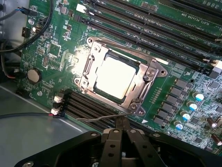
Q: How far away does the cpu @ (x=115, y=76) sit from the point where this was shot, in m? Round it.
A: I'd say 0.16 m.
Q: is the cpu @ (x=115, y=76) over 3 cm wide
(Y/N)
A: Y.
